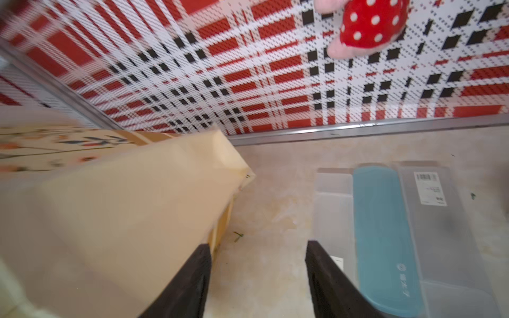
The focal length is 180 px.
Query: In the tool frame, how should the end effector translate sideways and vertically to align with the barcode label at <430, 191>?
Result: Move the gripper 29 centimetres to the right and 9 centimetres down.
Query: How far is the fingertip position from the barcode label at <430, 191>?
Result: My estimate: 35 centimetres.
